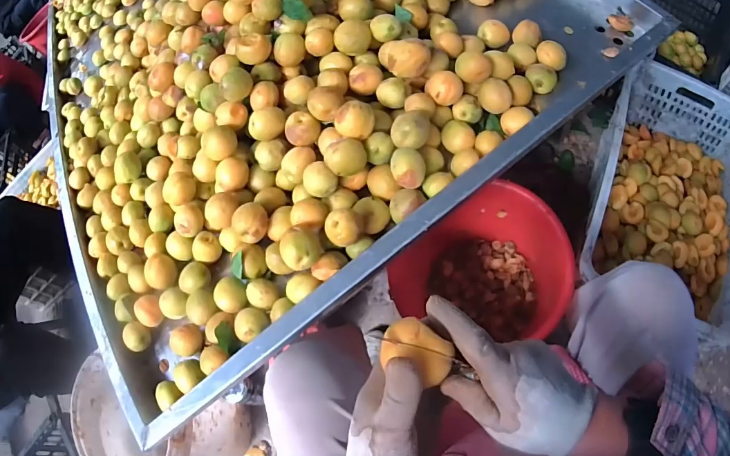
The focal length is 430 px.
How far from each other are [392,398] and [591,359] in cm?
32.3

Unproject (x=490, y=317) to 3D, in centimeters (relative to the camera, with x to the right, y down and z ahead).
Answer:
(24.0, 16.9, 77.2)

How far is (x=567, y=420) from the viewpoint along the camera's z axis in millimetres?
255

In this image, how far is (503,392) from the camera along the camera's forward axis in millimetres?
258

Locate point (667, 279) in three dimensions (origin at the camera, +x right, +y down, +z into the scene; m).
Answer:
(0.346, 0.052, 0.393)

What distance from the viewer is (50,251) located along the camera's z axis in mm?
1046

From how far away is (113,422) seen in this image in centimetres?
72.3

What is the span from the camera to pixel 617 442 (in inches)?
9.50

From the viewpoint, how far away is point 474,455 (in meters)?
0.391

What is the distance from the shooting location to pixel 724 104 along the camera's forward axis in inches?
25.03

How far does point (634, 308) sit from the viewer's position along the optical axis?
398mm

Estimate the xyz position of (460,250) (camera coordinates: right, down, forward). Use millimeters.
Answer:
(199, 46, 871)

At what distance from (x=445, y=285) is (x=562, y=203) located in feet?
1.245

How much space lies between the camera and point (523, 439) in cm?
25.4

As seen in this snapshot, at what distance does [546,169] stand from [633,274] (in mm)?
544
